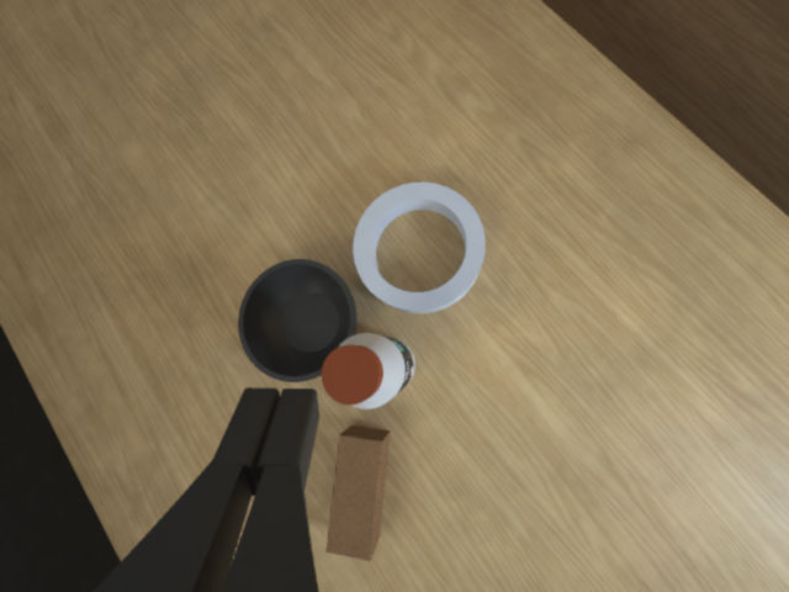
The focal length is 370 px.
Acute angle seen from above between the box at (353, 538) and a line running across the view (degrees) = 84
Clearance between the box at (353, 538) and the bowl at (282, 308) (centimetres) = 4
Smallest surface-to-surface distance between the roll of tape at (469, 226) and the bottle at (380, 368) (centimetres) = 2
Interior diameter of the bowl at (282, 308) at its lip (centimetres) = 9
